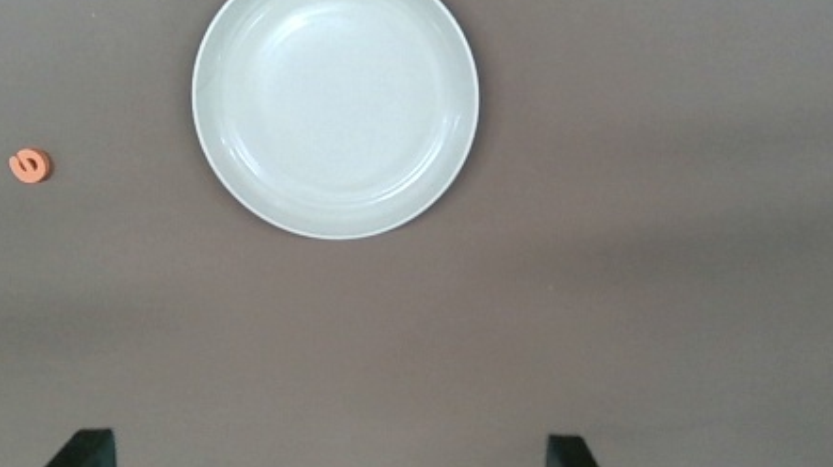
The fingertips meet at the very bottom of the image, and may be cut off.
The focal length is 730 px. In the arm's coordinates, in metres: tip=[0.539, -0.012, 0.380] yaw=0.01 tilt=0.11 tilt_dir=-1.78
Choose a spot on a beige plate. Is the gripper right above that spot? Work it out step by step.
Beige plate: at (336, 96)
Spot straight below the gripper: (378, 151)
Error right in the image ≈ -0.030 m
Error up in the image ≈ 0.039 m
Image right, in the arm's axes = (cos(yaw), sin(yaw)) = (cos(0.01), sin(0.01)) = (1.000, 0.010)
Image up, in the arm's axes = (-sin(yaw), cos(yaw)) = (-0.010, 1.000)
Move = error right * image right + error up * image up = -0.030 * (1.000, 0.010) + 0.039 * (-0.010, 1.000) = (-0.030, 0.039) m
Goal = tip + move = (0.539, -0.012) + (-0.030, 0.039) = (0.509, 0.027) m
Length of the move = sqrt((-0.030)^2 + 0.039^2) = 0.049 m
Lined up (within 0.02 m)? 0.049 >= 0.02, so no
